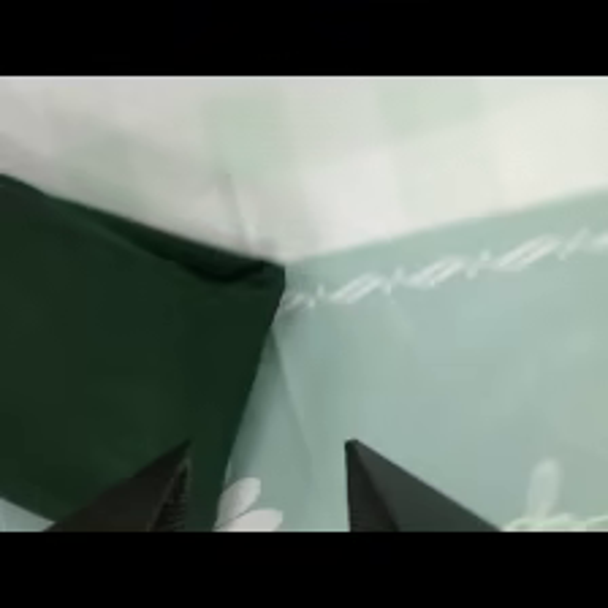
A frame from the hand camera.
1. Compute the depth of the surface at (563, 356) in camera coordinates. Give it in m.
0.257 metres.
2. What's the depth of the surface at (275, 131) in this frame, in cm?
28.3 centimetres.
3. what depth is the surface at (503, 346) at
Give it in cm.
26.4 centimetres.
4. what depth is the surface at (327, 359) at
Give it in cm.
29.5 centimetres.
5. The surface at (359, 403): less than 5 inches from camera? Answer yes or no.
No.
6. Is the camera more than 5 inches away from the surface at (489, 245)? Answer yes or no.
Yes.
